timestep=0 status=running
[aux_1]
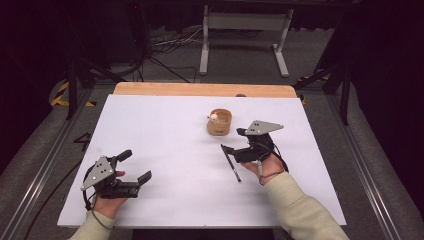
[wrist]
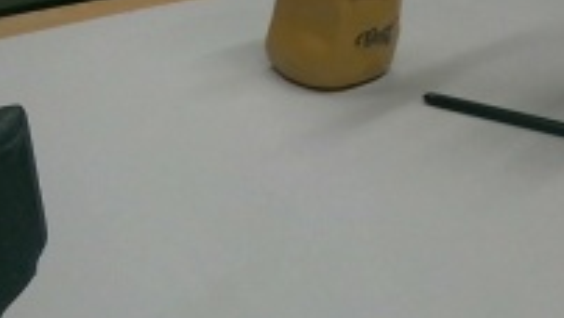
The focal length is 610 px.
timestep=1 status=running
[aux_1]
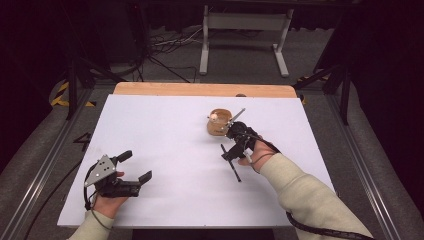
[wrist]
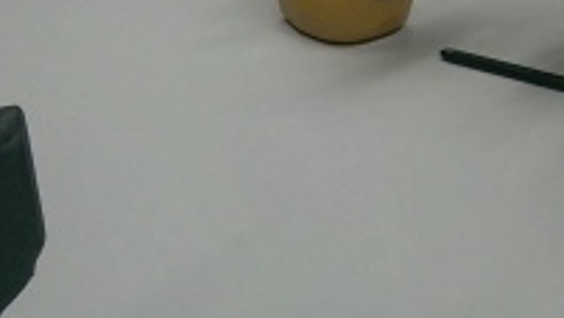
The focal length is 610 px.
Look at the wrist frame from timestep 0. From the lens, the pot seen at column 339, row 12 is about 34 centimeters away.
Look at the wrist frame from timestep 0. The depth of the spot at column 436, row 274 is 23 centimeters.
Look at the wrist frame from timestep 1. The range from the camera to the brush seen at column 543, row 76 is 34 centimeters.
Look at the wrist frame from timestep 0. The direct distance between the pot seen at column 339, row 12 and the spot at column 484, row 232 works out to 15 centimeters.
